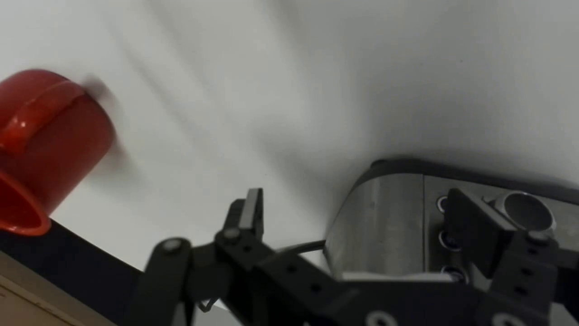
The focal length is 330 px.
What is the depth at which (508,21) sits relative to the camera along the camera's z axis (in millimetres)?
141

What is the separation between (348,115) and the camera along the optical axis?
7.62 inches

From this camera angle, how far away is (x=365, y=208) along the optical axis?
0.191 m

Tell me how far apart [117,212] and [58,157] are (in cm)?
15.9

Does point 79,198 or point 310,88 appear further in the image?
point 79,198

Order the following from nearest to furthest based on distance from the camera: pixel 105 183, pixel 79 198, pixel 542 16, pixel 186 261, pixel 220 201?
pixel 186 261
pixel 542 16
pixel 220 201
pixel 105 183
pixel 79 198

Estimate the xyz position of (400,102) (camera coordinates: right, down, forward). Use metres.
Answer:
(0.059, -0.033, 0.179)

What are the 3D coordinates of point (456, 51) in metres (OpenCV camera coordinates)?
(0.077, -0.052, 0.154)

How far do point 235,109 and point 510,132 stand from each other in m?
0.157

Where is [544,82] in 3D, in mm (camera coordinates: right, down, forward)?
(117, -38, 154)

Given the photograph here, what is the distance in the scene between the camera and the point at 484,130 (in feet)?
0.584

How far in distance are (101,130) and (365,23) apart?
0.200 m

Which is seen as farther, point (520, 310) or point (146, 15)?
point (146, 15)

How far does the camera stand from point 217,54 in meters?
0.188

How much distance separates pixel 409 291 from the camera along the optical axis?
91mm

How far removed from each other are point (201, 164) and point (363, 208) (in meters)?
0.135

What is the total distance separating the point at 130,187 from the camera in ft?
1.026

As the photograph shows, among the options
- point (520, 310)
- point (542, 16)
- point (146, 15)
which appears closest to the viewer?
point (520, 310)

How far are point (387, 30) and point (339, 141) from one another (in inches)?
2.89

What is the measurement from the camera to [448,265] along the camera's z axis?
15.3 centimetres

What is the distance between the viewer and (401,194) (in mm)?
183

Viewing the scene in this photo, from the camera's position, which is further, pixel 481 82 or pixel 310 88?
pixel 310 88

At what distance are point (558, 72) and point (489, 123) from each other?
0.036 m
